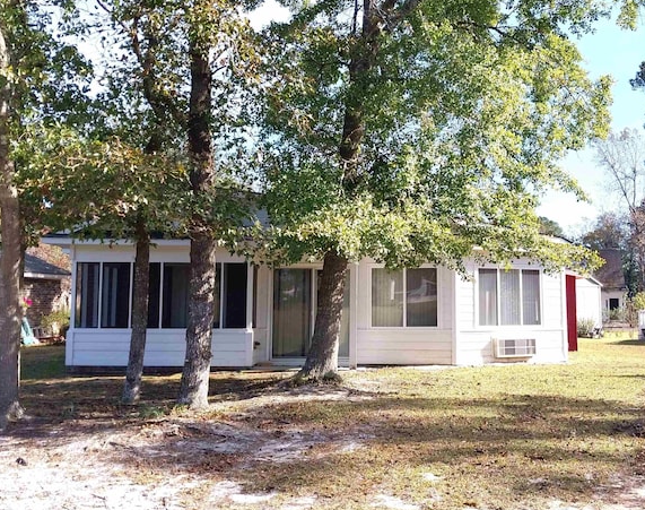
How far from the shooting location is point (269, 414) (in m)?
9.04

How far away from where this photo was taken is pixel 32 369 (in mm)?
14751

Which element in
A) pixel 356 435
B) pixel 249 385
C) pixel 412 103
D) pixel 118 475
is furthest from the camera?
pixel 249 385

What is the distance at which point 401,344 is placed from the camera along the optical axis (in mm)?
14738

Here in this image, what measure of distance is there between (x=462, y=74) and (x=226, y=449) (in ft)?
19.3

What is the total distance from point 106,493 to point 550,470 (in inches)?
159

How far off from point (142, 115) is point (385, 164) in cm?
364

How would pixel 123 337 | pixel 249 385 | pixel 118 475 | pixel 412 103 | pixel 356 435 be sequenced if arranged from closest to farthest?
pixel 118 475 → pixel 356 435 → pixel 412 103 → pixel 249 385 → pixel 123 337

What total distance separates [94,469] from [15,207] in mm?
3772

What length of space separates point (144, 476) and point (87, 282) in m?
8.91

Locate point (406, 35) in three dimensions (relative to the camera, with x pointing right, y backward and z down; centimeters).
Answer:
(130, -1011, -340)

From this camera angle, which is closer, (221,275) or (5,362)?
(5,362)

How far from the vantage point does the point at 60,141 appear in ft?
24.1

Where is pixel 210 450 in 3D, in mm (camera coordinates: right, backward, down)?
(-1223, -7121, 2138)

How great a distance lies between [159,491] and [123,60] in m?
5.91

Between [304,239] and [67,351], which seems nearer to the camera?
[304,239]

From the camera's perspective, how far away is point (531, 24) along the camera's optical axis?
36.7ft

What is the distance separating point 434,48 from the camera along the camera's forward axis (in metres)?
9.30

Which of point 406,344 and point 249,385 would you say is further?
point 406,344

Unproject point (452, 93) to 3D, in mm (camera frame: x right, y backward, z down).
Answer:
(1833, -9191, -2279)

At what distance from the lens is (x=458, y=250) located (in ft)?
32.9

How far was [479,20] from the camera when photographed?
11171 millimetres

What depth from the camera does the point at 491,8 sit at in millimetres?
11116
